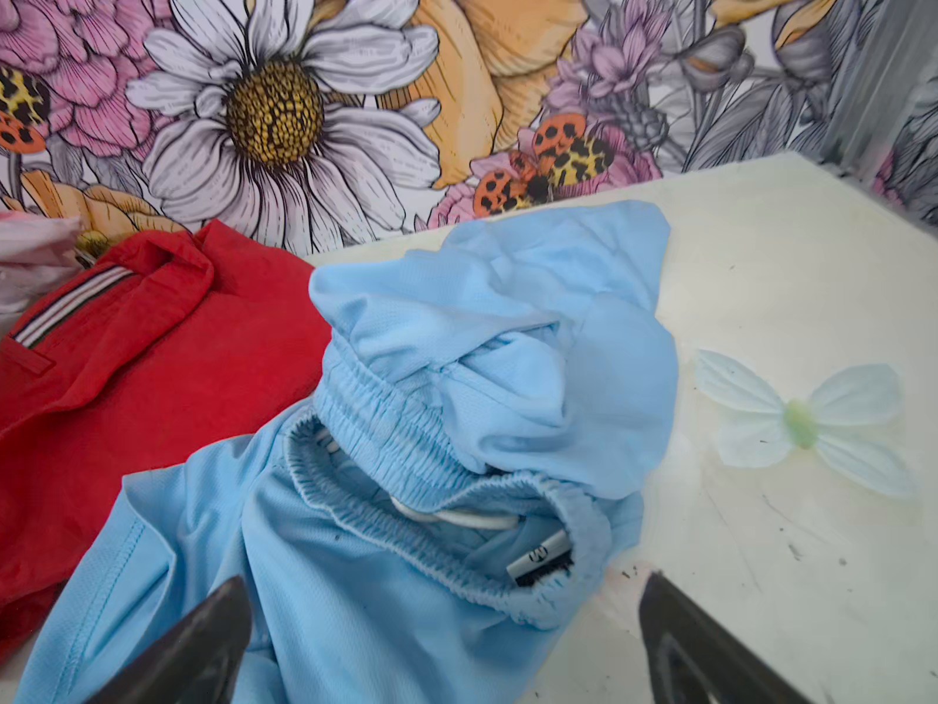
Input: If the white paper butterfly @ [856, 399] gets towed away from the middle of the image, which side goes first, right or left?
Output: right
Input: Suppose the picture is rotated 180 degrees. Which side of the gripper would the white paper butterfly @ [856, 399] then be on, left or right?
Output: left
